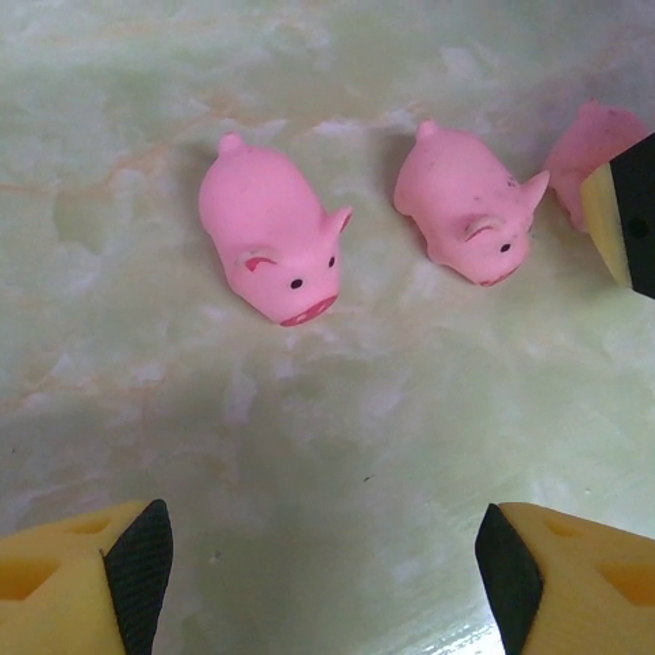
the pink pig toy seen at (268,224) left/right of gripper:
Left.
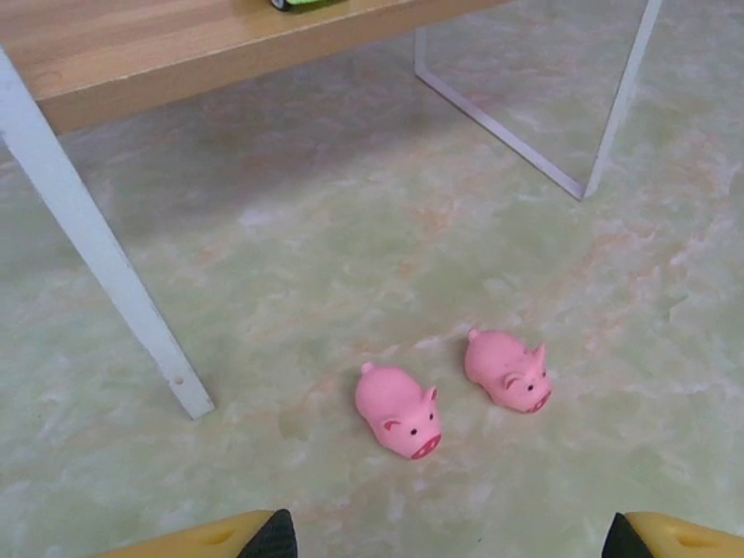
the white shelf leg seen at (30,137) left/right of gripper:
Left.
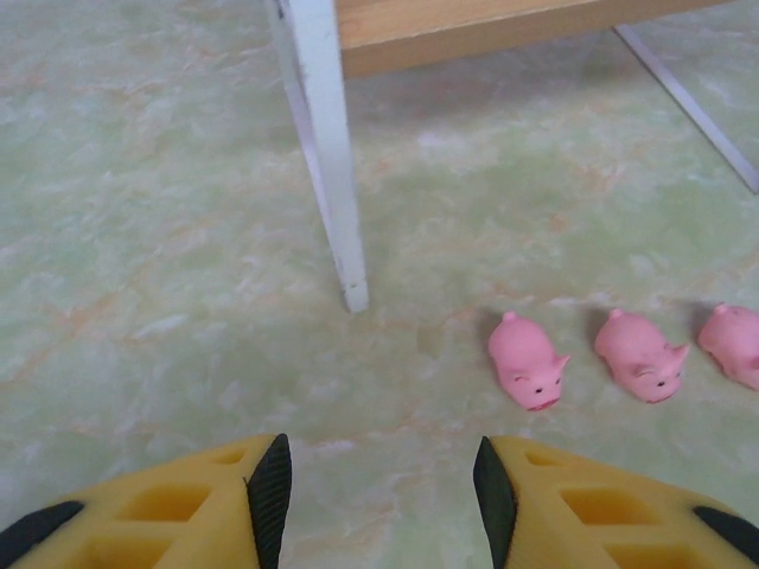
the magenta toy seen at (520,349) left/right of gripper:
Right.
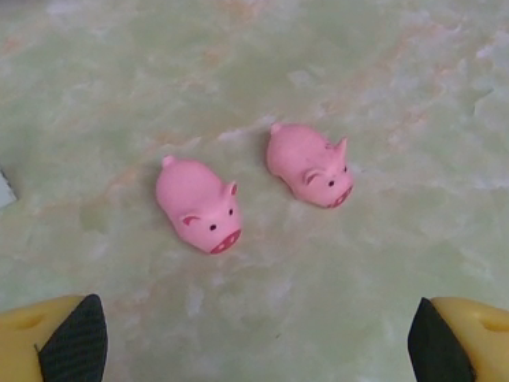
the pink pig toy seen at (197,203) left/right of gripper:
Left.
